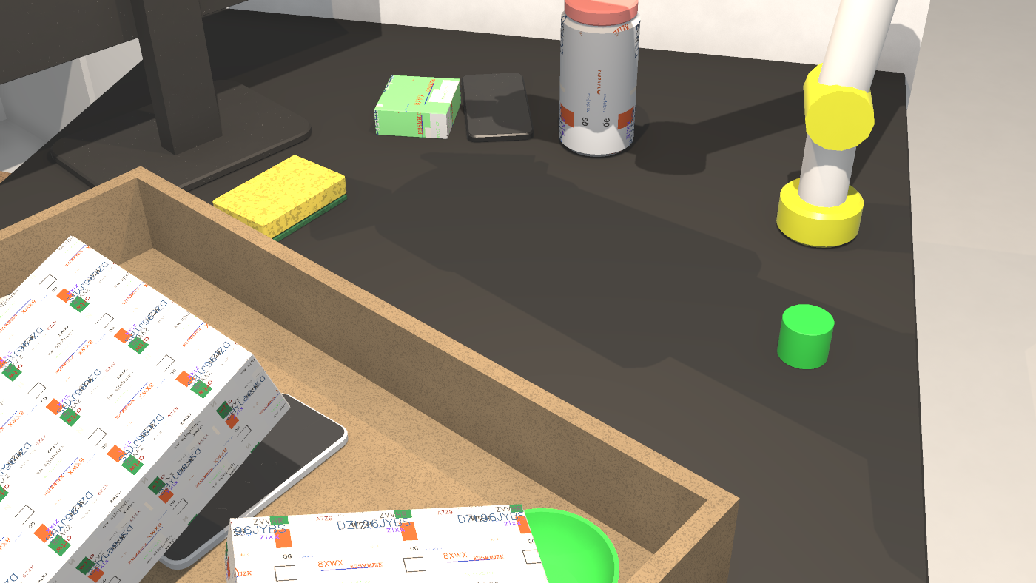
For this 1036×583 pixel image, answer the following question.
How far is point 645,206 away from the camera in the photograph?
1.090m

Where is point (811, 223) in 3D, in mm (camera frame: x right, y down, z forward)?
(254, -59, 1017)

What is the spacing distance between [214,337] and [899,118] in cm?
81.1

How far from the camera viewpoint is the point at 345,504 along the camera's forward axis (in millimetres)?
786

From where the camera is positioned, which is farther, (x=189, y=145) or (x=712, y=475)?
(x=189, y=145)

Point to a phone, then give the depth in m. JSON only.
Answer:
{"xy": [496, 107], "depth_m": 1.232}

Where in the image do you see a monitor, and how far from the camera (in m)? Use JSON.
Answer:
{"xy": [175, 83], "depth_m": 1.119}

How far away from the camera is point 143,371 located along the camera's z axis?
691 mm

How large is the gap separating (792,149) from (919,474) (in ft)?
1.488

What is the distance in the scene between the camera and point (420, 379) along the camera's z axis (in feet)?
2.755

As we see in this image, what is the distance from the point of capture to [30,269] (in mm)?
947

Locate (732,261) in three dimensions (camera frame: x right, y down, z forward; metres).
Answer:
(0.186, -0.026, 1.017)

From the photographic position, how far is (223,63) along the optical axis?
4.405 feet

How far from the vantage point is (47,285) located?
740 millimetres

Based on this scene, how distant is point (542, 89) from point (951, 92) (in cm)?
170.1

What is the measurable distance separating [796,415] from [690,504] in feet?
0.622

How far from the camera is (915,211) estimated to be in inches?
89.21

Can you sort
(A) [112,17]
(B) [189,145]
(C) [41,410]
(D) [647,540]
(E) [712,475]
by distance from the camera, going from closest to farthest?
1. (C) [41,410]
2. (D) [647,540]
3. (E) [712,475]
4. (A) [112,17]
5. (B) [189,145]

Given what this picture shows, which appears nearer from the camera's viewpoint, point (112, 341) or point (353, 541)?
point (353, 541)
